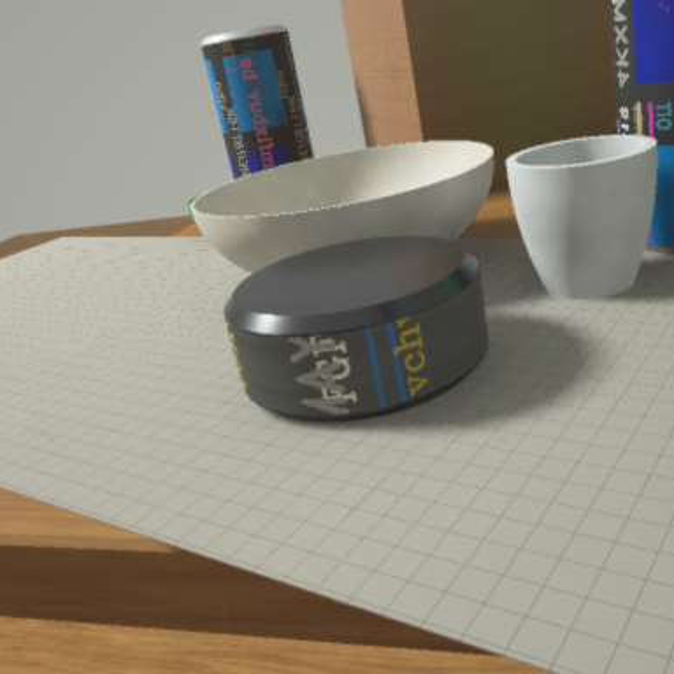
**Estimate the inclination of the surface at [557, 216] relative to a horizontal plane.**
83°

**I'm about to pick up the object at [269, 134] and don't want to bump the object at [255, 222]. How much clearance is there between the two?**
17 centimetres

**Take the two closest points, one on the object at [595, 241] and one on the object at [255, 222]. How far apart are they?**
2 centimetres

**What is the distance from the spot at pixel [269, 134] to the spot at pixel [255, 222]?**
29 centimetres

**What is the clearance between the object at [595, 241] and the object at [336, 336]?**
3 centimetres

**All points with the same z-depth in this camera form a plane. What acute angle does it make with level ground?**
69°

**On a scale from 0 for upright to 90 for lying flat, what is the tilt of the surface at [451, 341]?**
0°

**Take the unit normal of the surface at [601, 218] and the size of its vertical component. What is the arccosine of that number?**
82°

